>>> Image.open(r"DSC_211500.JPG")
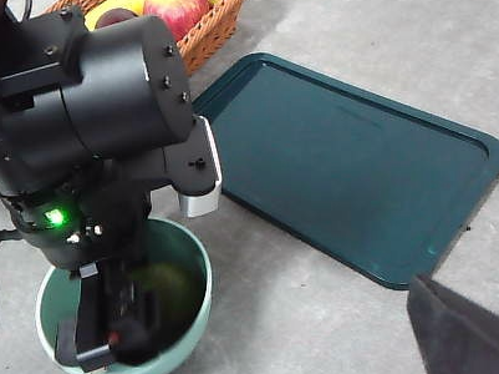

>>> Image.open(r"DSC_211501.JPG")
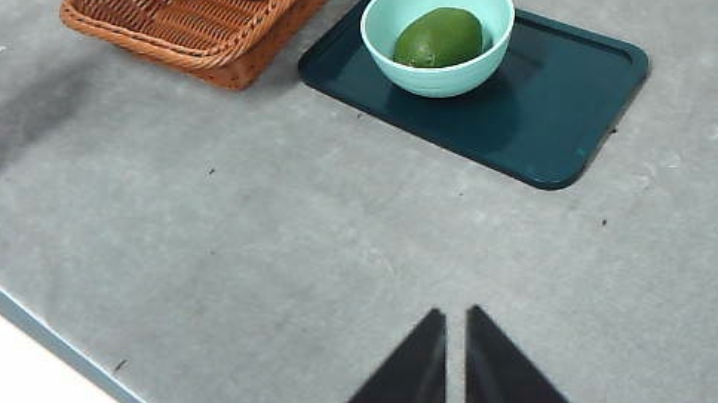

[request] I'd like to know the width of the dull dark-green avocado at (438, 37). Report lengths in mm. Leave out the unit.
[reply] 67
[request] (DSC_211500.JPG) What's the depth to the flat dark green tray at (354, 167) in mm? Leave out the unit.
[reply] 469
